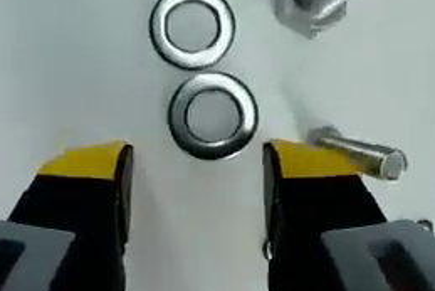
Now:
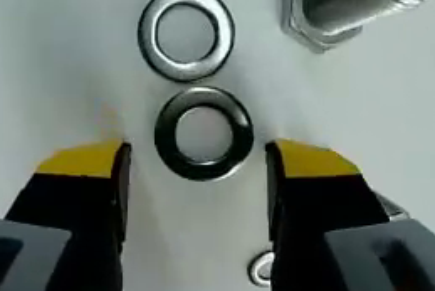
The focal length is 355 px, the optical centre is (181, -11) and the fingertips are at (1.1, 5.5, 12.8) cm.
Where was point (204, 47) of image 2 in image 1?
[208, 38]
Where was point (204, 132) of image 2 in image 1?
[213, 114]
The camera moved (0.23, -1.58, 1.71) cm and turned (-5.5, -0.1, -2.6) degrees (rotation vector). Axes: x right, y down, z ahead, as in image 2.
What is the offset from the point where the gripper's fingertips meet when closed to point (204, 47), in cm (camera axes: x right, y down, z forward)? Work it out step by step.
Match in image 1: (208, 38)
Lens distortion: small
Corrected for the turn = (208, 38) rotated by (5.5, 0.1, 2.6) degrees = (207, 5)
Disparity in y = 5 - 47 = -42 px
Pixels from centre = 5 - (-11) = 16 px
Depth = (focal length * move down - pixels from centre * move ahead) / disparity = (355 * (-1.58) - 16 * 1.71) / (-42) = (-560.9 - 27.36) / (-42) = -588.26 / (-42) = 14.0 cm
Right of the camera = (x - centre x) * depth / focal length = (204 - 181) * 14.0 / 355 = 0.9 cm
Down from the camera = (y - centre y) * depth / focal length = (47 - (-11)) * 14.0 / 355 = 2.3 cm
Offset = (right, down, depth) - fingertips = (0.9, 2.3, 14.0) - (1.1, 5.5, 12.8) = (-0.2, -3.2, 1.2) cm
Would the fingertips close on that exact spot? no
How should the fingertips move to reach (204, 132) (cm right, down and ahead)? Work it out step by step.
Match in image 1: (213, 114)
Lens distortion: small
Corrected for the turn = (213, 114) rotated by (5.5, 0.1, 2.6) degrees = (208, 78)
Disparity in y = 78 - 132 = -54 px
Pixels from centre = 78 - (-11) = 89 px
Depth = (focal length * move down - pixels from centre * move ahead) / disparity = (355 * (-1.58) - 89 * 1.71) / (-54) = (-560.9 - 152.19) / (-54) = -713.09 / (-54) = 13.2 cm
Right of the camera ≈ 0.9 cm
Down from the camera ≈ 5.7 cm
Offset = (right, down, depth) - fingertips = (0.9, 5.7, 13.2) - (1.1, 5.5, 12.8) = (-0.2, 0.2, 0.4) cm
Would the fingertips close on that exact spot? yes
